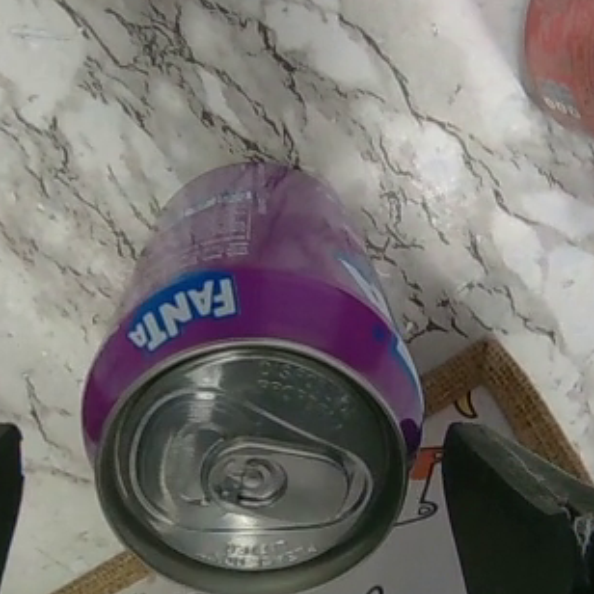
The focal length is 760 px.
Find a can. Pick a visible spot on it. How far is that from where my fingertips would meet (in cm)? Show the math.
Where the fingertips would meet: at (233, 434), depth ≈ 14.9 cm
Can: at (253, 413), depth ≈ 12.7 cm
Ahead = object depth − fingertip depth = 12.7 − 14.9 = -2.2 cm
Right of the fingertips ≈ 0.4 cm
Down from the fingertips ≈ -0.6 cm
Straight-line distance = √(ahead² + right² + down²) = √((-2.2)² + 0.4² + (-0.6)²) = 2.3 cm
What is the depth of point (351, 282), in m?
0.144
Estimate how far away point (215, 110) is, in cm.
21.6
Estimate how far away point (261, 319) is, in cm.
12.4
